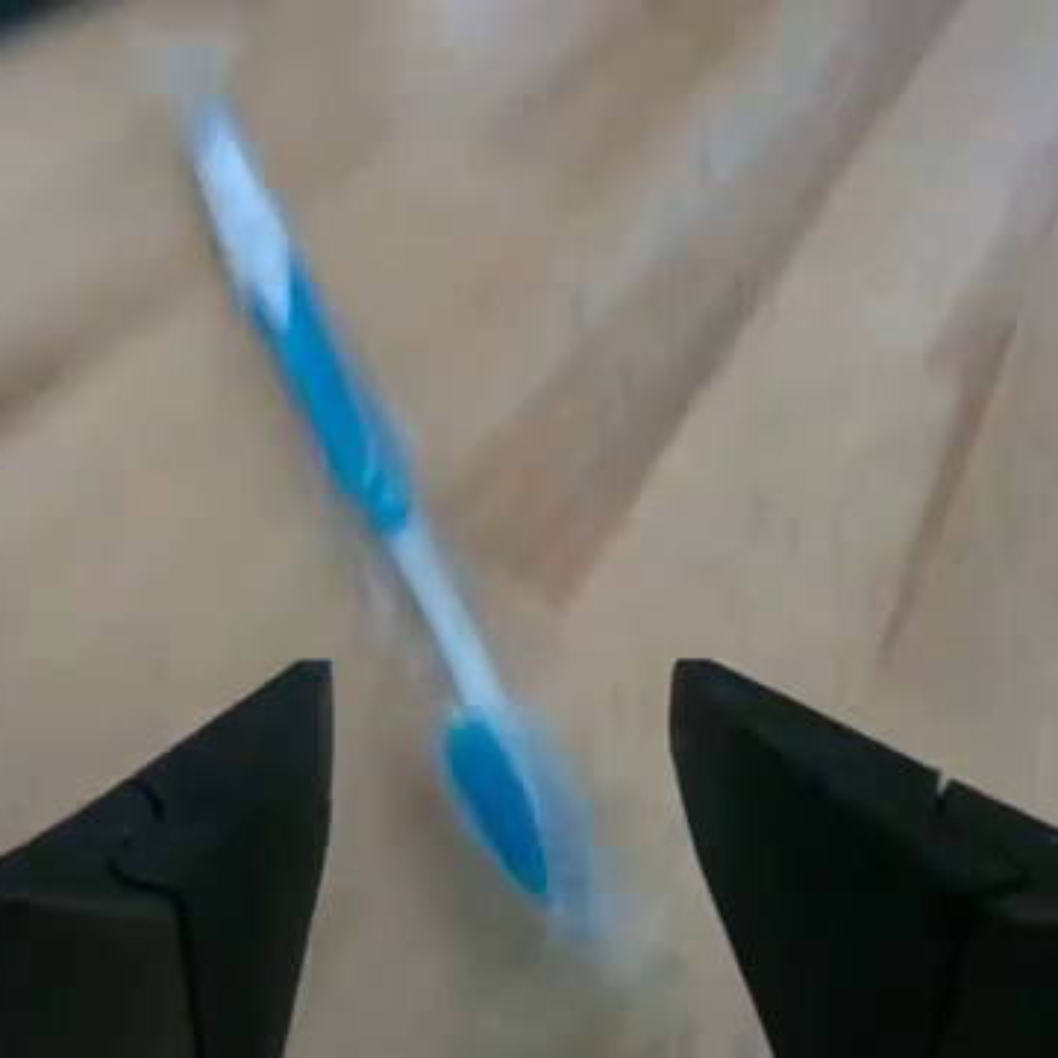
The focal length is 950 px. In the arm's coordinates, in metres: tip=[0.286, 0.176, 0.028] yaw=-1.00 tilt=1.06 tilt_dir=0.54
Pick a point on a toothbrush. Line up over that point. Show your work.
Toothbrush: pixel (527, 818)
Going straight down, the gripper lands at: (474, 802)
Offset right in the picture ~ 0.008 m
Offset up in the picture ~ -0.001 m
Picture right, in the arm's axes = (cos(yaw), sin(yaw)) = (cos(-1.00), sin(-1.00)) = (0.540, -0.841)
Picture up, in the arm's axes = (-sin(yaw), cos(yaw)) = (0.841, 0.540)
Move = offset right * picture right + offset up * picture up = 0.008 * (0.540, -0.841) + (-0.001) * (0.841, 0.540) = (0.003, -0.007) m
Target = tip + move = (0.286, 0.176) + (0.003, -0.007) = (0.289, 0.169) m
Distance to move = sqrt(0.003**2 + (-0.007)**2) = 0.008 m
Lined up before moving (within 0.02 m)? 0.008 < 0.02, so yes
